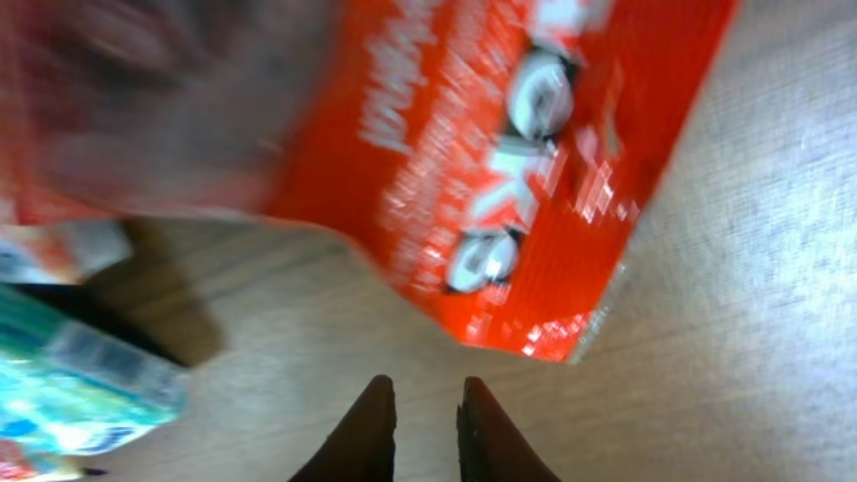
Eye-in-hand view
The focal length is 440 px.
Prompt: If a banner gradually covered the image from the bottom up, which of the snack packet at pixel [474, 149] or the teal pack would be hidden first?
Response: the teal pack

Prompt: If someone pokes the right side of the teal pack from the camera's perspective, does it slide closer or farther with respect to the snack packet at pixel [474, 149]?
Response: farther

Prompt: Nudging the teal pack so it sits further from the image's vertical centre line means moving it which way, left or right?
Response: left

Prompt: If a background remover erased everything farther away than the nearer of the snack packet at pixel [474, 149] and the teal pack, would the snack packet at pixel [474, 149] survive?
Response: yes

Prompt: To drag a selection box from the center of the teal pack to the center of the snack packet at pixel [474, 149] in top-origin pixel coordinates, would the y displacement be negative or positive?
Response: negative

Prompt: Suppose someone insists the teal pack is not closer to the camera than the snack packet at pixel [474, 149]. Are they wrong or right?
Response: right

